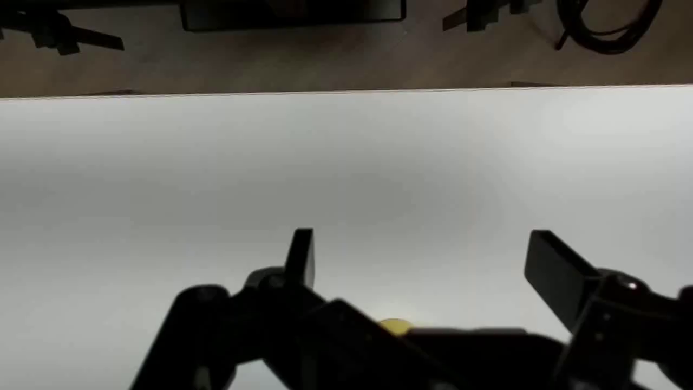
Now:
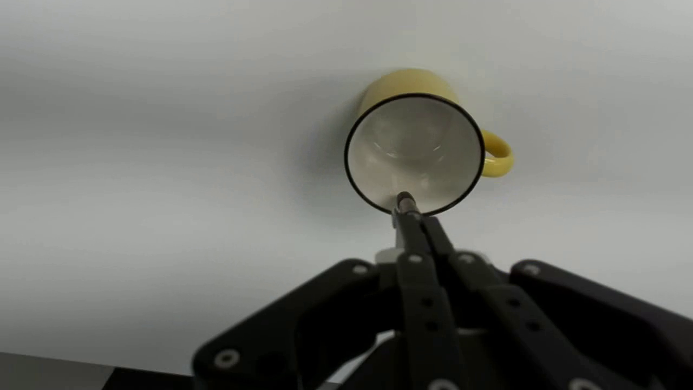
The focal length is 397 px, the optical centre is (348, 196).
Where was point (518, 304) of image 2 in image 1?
on the gripper
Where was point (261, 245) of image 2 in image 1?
out of view
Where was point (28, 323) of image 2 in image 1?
out of view
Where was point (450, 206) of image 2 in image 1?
out of view
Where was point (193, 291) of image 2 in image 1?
out of view
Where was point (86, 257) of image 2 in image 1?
out of view
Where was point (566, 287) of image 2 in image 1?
on the gripper
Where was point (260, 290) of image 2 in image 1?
out of view
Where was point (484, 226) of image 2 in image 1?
out of view
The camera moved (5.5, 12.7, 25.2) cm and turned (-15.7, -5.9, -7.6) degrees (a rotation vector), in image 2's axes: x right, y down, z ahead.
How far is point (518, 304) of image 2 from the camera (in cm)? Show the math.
Same point in image 1: it moves with the camera, so can't triangulate
Estimated depth ≈ 9.7 cm
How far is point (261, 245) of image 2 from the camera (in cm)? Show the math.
Same point in image 1: out of view, so can't triangulate
Estimated depth ≈ 44.9 cm
